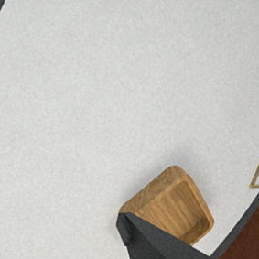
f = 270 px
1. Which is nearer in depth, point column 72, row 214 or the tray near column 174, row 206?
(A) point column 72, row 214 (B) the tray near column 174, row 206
A
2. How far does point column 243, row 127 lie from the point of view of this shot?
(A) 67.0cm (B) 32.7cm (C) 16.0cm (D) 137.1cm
B
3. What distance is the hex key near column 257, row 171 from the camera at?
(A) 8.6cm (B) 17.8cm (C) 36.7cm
C
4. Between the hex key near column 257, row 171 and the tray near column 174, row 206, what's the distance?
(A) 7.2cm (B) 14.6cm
B
